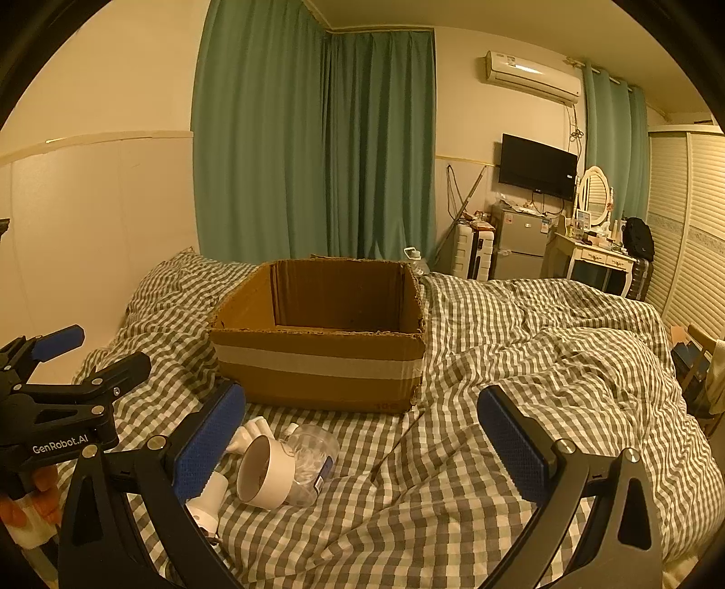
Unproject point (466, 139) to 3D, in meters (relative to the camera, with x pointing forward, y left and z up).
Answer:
(1.898, -0.854, 1.349)

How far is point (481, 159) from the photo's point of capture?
1932mm

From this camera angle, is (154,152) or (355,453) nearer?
(355,453)

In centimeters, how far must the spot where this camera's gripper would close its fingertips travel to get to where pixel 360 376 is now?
20.6

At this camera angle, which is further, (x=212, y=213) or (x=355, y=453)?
(x=212, y=213)

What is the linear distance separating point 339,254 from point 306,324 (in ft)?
6.767

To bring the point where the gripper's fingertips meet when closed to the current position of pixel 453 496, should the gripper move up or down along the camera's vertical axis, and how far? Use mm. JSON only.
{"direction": "down", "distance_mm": 124}

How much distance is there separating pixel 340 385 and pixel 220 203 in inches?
44.87

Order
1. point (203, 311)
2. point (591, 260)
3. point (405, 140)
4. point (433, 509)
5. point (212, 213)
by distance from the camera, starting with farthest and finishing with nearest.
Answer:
1. point (405, 140)
2. point (591, 260)
3. point (212, 213)
4. point (203, 311)
5. point (433, 509)

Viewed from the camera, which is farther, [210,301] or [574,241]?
[574,241]

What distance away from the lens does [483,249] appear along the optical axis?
1828mm

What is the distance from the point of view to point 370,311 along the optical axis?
21.30 inches

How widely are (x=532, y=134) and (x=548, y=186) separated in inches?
18.51

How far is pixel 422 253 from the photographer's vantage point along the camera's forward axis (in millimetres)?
2337

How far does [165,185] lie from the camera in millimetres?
704

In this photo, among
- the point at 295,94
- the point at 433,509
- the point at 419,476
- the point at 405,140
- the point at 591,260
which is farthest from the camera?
the point at 405,140

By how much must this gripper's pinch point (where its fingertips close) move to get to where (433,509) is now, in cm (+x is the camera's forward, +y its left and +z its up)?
(3.9, -5.4, -12.2)

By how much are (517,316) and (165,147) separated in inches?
45.88

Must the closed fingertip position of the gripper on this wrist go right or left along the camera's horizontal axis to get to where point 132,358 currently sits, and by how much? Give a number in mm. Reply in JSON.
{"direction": "left", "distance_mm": 142}

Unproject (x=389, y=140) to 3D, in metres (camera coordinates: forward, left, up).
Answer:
(1.999, -0.224, 1.337)

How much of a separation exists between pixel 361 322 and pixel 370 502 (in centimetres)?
35.8

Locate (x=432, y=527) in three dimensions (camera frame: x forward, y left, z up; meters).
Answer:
(0.155, -0.053, -0.167)

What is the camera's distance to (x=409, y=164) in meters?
2.062

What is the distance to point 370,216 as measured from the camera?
2.313 metres

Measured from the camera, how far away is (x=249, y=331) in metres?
0.305

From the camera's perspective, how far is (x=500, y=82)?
1.556 m

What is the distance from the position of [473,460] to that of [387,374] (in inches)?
5.74
